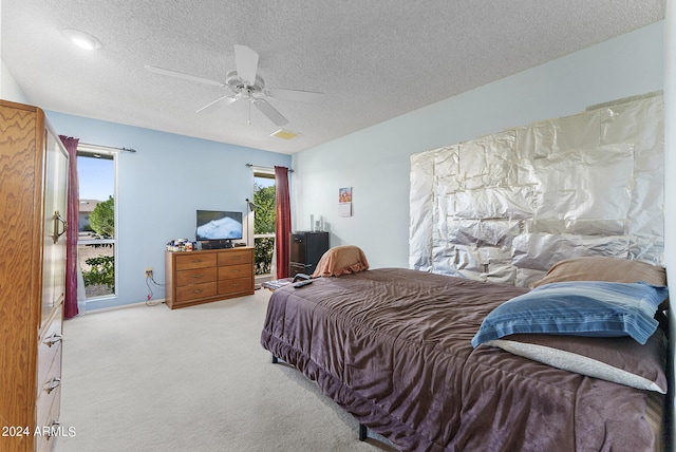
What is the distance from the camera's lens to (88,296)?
3.92 metres

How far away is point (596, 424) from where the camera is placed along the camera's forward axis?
0.80 metres

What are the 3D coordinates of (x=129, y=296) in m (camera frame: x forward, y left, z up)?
(4.09, 3.11, -1.05)

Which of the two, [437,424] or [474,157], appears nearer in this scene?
[437,424]

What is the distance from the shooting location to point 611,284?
1.19 metres

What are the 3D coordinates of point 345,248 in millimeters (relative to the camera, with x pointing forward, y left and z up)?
(3039, -88, -252)

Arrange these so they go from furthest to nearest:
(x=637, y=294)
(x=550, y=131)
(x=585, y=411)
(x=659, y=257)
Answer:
(x=550, y=131)
(x=659, y=257)
(x=637, y=294)
(x=585, y=411)

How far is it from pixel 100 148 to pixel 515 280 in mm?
5435

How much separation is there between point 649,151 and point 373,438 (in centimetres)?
270

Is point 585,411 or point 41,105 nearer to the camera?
point 585,411

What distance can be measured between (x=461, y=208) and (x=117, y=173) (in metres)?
4.69

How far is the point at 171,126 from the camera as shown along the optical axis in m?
4.09

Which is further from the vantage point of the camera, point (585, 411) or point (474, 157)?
point (474, 157)

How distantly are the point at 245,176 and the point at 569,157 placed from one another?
4.71m

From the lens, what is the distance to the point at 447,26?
6.70 feet

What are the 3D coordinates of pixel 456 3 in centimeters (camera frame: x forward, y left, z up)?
(183, -79, 148)

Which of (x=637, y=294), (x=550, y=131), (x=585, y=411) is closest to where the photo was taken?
(x=585, y=411)

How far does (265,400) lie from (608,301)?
200cm

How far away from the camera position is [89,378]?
2.20m

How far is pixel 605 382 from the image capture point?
0.88 m

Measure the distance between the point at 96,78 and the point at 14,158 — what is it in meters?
2.52

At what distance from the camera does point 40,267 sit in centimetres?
98

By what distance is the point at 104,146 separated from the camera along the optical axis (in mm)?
3893
